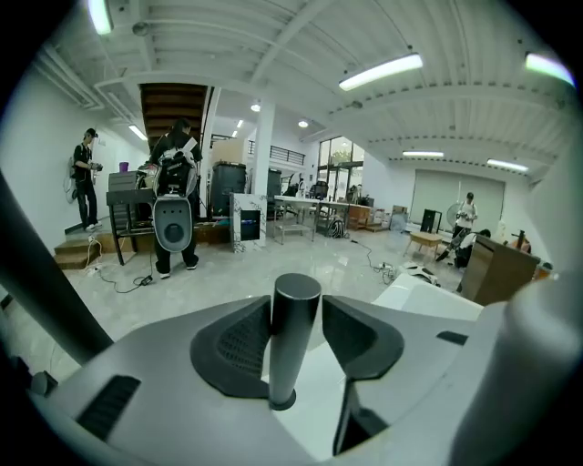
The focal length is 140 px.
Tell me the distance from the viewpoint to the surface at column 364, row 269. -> 166.0 centimeters, roughly.
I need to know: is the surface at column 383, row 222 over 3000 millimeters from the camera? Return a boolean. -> true
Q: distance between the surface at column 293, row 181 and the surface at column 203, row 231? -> ~249.7 centimeters
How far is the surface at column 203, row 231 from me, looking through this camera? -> Around 185.3 centimeters.
